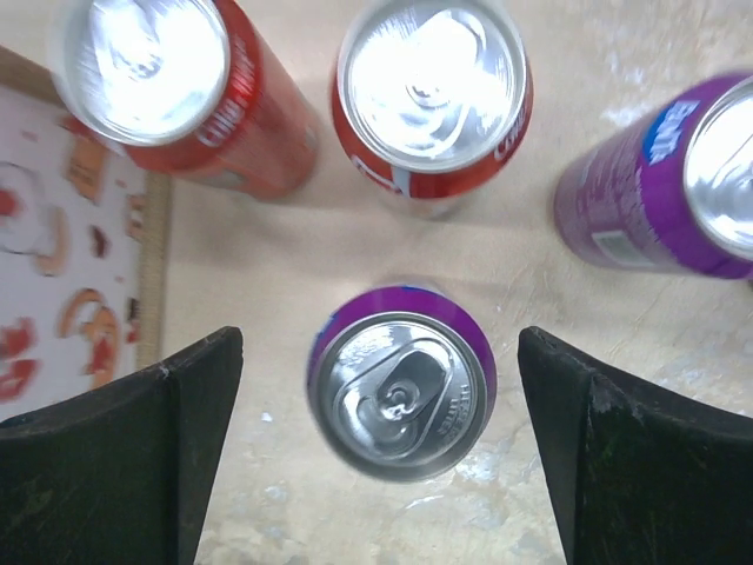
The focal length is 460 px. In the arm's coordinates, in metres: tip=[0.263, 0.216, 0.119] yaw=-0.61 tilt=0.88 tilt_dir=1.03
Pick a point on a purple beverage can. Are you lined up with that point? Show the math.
Purple beverage can: pixel (401, 381)
Where the gripper would land if it went straight down: (380, 337)
Gap right in the picture: about 0.008 m
Gap up in the picture: about -0.013 m
Picture right, in the arm's axes = (cos(yaw), sin(yaw)) = (cos(-0.61), sin(-0.61)) = (0.820, -0.573)
Picture up, in the arm's axes = (-sin(yaw), cos(yaw)) = (0.573, 0.820)
Move = gap right * picture right + gap up * picture up = 0.008 * (0.820, -0.573) + (-0.013) * (0.573, 0.820) = (-0.001, -0.015) m
New position = tip + move = (0.263, 0.216) + (-0.001, -0.015) = (0.262, 0.201) m
Length of the move = sqrt((-0.001)^2 + (-0.015)^2) = 0.015 m
Lined up (within 0.02 m)? 0.015 < 0.02, so yes
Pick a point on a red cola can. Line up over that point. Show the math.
Red cola can: pixel (432, 87)
Where the gripper would land if it went straight down: (380, 337)
Gap right in the picture: about 0.017 m
Gap up in the picture: about 0.073 m
Picture right, in the arm's axes = (cos(yaw), sin(yaw)) = (cos(-0.61), sin(-0.61)) = (0.820, -0.573)
Picture up, in the arm's axes = (-sin(yaw), cos(yaw)) = (0.573, 0.820)
Move = gap right * picture right + gap up * picture up = 0.017 * (0.820, -0.573) + 0.073 * (0.573, 0.820) = (0.056, 0.050) m
New position = tip + move = (0.263, 0.216) + (0.056, 0.050) = (0.319, 0.266) m
Length of the move = sqrt(0.056^2 + 0.050^2) = 0.075 m
Lined up already (within 0.02 m)? 0.075 >= 0.02, so no
